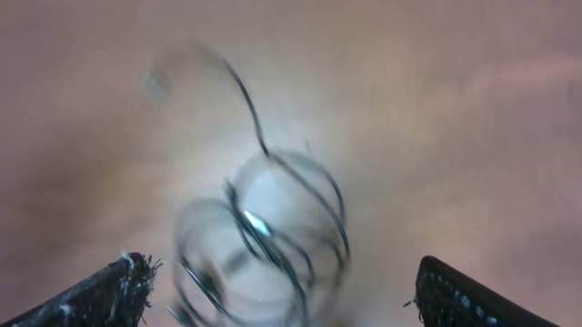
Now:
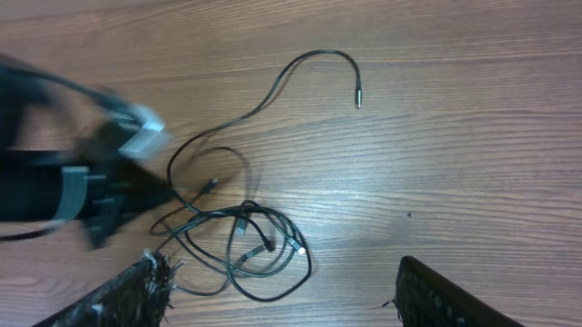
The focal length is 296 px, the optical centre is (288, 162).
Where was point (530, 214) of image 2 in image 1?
[411, 107]
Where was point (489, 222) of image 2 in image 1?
[379, 124]
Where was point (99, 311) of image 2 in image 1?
on the gripper
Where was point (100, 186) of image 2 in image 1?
out of view
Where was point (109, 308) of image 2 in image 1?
on the gripper
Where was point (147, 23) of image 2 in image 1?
out of view
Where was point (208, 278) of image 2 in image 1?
hidden
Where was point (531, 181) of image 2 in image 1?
[404, 76]
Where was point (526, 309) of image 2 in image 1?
[426, 193]
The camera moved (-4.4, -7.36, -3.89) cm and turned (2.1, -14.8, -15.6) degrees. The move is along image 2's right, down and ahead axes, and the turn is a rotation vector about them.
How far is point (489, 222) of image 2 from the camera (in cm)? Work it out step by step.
Match in image 1: (379, 124)
Lens distortion: small
Corrected for the turn = (379, 124) rotated by (-2.1, 14.8, 15.6) degrees = (477, 171)
Disparity in y = 171 - 222 = -51 px
Pixels from centre = 171 - 162 = 9 px
Depth = (focal length * move down - pixels from centre * move ahead) / disparity = (296 * (-7.36) - 9 * (-3.89)) / (-51) = (-2178.56 - (-35.01)) / (-51) = -2143.55 / (-51) = 42.0 cm
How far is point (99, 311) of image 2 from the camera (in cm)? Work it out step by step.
Match in image 1: it moves with the camera, so can't triangulate
Depth by eye ≈ 6.1 cm
